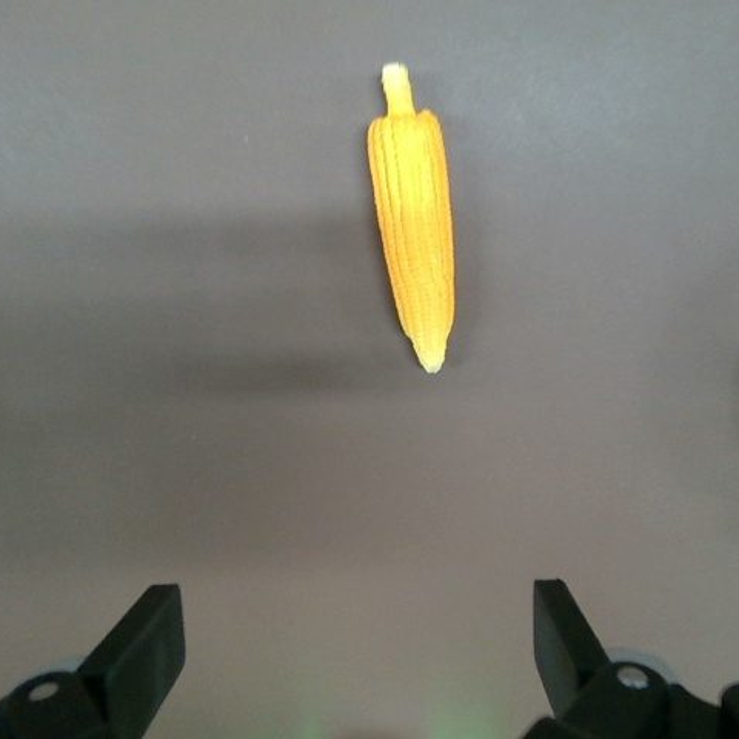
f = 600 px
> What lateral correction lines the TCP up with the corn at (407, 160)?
Right 1.8 centimeters
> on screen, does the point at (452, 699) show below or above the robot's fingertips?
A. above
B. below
B. below
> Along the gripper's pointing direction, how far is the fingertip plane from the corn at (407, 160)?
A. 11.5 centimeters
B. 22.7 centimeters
B. 22.7 centimeters
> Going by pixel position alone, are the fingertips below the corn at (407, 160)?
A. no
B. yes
B. yes
